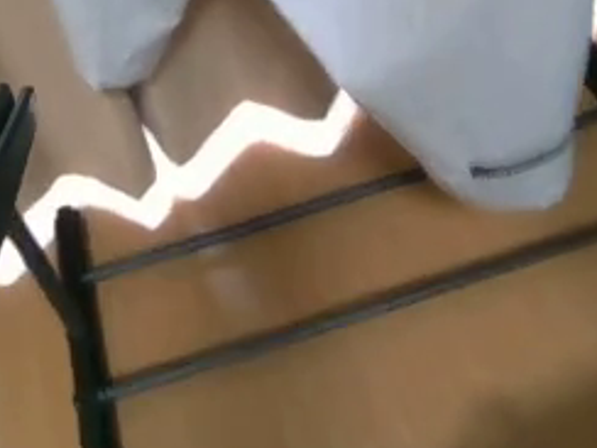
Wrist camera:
Q1. Distance of the spot at (316,436) from the lens? Write numbers in words.
A1. Ninety-three centimetres.

Q2. Quick check: how far is the spot at (365,275) from the spot at (265,317)? Write numbers in words.
A2. Fourteen centimetres.

Q3. From the camera's point of view, is the spot at (346,57) more than 150 centimetres away?
A3. Nope.

Q4. Any idea how far the spot at (255,405) is from the spot at (346,57)? Write numbers in words.
A4. Forty-eight centimetres.

Q5. How far back from the lens is the spot at (255,405)? Write numbers in words.
A5. Ninety-six centimetres.

Q6. Depth reading at the spot at (25,419)? Write numbers in words.
A6. Ninety-nine centimetres.

Q7. Check whether the distance from the camera to the spot at (177,33) is below 52 centimetres.
A7. Nope.

Q8. Find the depth of the spot at (265,317). Write numbers in words.
A8. One hundred three centimetres.

